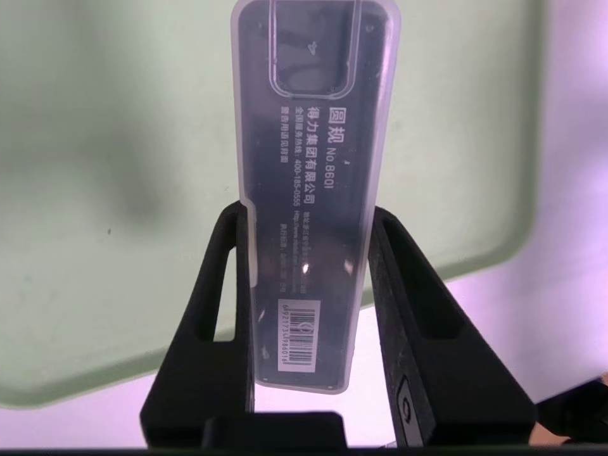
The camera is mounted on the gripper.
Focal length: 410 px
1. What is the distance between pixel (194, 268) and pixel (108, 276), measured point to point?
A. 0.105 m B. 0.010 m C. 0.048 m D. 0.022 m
C
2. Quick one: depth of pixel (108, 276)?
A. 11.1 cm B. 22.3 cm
B
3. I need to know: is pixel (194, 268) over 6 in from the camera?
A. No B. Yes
B
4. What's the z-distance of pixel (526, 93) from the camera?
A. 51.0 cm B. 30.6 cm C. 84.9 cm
B
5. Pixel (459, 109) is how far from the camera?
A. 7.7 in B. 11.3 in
B
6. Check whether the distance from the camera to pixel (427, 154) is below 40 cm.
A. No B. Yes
B
